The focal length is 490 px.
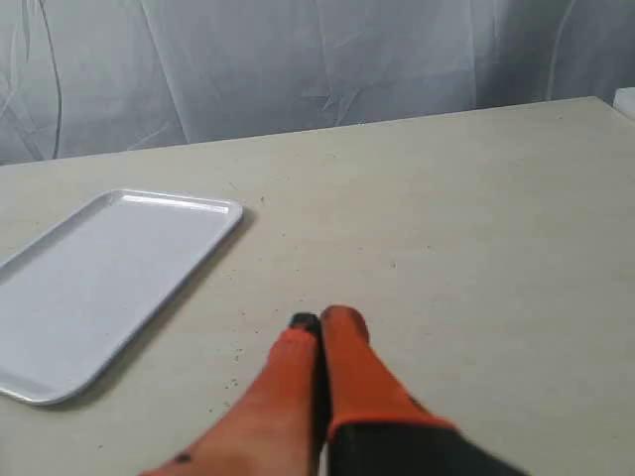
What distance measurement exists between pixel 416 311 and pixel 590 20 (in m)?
0.57

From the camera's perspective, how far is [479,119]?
63.4cm

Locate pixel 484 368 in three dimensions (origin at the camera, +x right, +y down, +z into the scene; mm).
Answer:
(109, 97, 318)

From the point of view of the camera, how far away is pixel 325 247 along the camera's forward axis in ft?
1.46

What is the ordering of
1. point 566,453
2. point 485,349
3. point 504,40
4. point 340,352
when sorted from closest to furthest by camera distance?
point 340,352, point 566,453, point 485,349, point 504,40

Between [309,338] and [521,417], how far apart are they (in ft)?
0.78

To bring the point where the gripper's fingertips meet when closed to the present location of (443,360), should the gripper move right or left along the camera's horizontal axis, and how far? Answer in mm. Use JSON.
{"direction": "right", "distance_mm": 82}

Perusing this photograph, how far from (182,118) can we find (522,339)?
636 millimetres

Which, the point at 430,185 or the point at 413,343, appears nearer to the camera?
the point at 413,343

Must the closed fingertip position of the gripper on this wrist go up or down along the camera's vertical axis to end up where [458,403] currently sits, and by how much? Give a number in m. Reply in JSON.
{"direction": "down", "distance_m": 0.079}

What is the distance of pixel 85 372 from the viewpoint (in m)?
0.35

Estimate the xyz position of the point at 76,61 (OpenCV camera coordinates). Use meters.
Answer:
(-0.369, -0.240, 0.760)

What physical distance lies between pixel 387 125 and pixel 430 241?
26.4 centimetres

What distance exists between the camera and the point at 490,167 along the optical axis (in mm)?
529

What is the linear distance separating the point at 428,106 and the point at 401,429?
0.75 meters

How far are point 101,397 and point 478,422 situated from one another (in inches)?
9.67

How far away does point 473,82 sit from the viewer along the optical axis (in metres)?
0.75

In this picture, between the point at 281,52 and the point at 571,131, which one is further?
the point at 281,52

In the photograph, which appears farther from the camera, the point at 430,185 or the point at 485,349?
the point at 430,185

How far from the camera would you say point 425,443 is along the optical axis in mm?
66

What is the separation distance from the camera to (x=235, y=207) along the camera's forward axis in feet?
1.67

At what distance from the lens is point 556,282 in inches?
14.71

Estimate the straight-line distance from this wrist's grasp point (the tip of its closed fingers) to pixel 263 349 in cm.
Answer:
24.4

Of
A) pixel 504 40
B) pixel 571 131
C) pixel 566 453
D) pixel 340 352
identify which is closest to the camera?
pixel 340 352

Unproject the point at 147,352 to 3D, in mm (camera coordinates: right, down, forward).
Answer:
(-126, 100, 365)

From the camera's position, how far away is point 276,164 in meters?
0.60

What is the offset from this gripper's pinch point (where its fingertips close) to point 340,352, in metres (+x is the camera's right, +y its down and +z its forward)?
(0.003, -0.007, -0.025)
